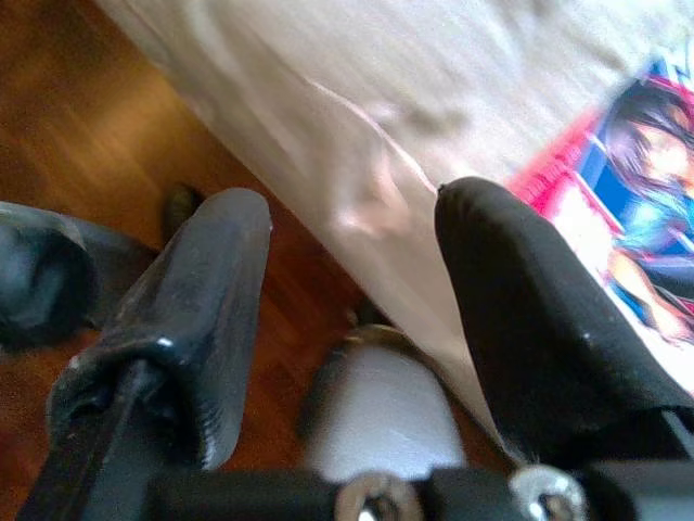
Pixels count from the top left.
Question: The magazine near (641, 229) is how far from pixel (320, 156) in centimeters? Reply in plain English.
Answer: About 19 cm apart.

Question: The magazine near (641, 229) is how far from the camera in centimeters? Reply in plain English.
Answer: Its depth is about 24 cm.

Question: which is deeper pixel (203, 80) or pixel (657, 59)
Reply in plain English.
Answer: My answer is pixel (203, 80).

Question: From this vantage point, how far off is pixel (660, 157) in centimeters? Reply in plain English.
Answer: The depth is 24 cm.

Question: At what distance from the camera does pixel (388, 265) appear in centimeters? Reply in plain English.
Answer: It's 27 cm away.

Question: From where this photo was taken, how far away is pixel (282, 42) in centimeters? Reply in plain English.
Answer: 25 cm.

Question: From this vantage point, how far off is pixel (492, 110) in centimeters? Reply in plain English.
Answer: Its depth is about 24 cm.

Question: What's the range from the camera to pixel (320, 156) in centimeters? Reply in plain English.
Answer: 27 cm, roughly.

